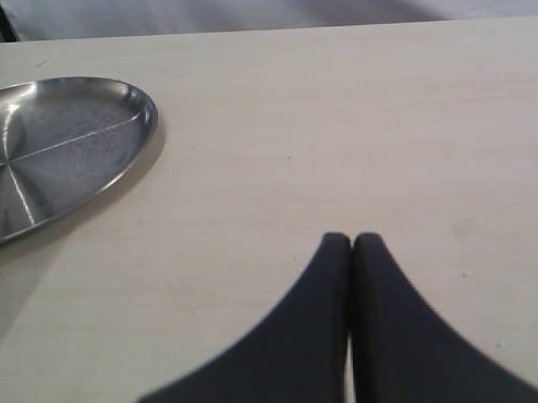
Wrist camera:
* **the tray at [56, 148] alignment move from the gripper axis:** Left by 23.3 cm, then down by 9.3 cm.
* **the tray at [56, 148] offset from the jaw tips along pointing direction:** 32.3 cm.
